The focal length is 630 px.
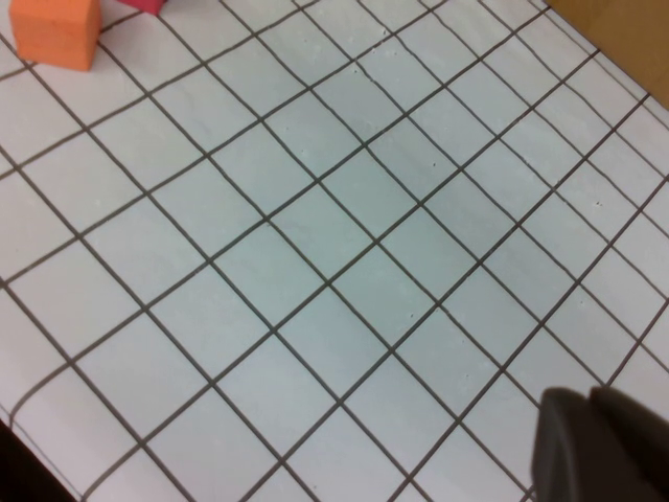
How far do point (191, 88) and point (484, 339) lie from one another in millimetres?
213

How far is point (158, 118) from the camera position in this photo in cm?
34.2

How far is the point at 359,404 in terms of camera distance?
0.31m

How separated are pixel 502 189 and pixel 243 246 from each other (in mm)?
166

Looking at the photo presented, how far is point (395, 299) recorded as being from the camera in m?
0.34

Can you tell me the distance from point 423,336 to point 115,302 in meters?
0.15

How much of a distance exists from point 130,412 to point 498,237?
223 mm

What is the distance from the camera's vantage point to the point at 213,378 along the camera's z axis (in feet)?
0.97

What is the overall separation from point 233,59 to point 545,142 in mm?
204

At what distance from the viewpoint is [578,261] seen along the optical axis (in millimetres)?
383

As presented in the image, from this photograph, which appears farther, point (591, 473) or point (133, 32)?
point (133, 32)

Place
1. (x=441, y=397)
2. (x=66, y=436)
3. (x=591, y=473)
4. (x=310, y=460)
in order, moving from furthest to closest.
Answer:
(x=441, y=397) > (x=310, y=460) > (x=66, y=436) > (x=591, y=473)

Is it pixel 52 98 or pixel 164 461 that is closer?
pixel 164 461

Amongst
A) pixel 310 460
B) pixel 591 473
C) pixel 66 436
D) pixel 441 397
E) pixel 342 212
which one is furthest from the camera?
pixel 342 212

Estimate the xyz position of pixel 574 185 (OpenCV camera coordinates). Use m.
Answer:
(0.154, -0.051, 0.406)

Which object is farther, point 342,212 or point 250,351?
point 342,212

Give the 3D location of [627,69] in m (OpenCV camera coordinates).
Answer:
(0.211, -0.140, 0.457)

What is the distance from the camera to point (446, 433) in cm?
31.8

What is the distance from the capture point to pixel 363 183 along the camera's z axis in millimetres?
362

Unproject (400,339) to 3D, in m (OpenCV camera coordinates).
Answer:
(0.036, 0.039, 0.330)

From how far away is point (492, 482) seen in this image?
0.31m

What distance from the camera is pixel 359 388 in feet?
1.03

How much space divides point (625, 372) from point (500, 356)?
0.08 m
